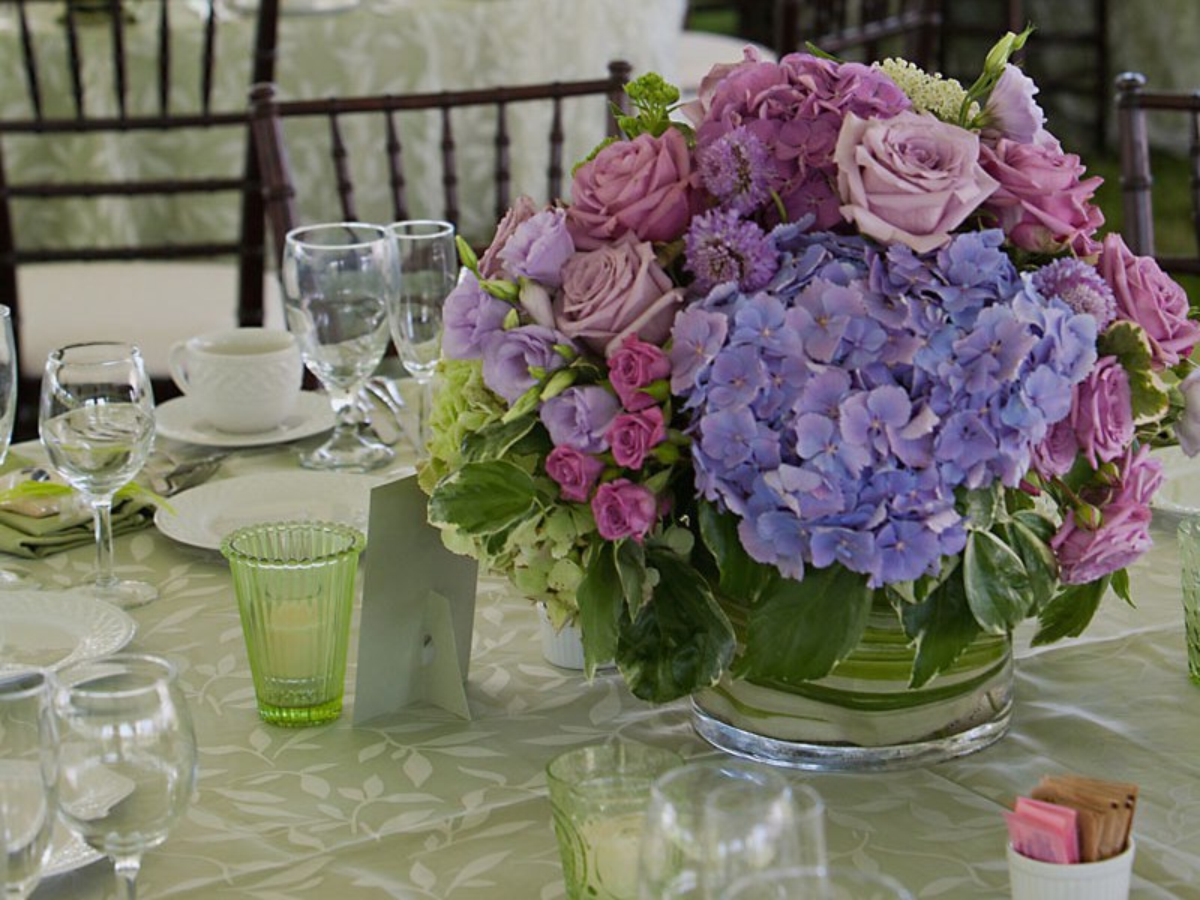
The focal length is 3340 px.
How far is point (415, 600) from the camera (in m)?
1.548
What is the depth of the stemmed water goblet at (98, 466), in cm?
167.0
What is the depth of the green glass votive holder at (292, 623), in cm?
153.4
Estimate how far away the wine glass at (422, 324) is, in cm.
189.9
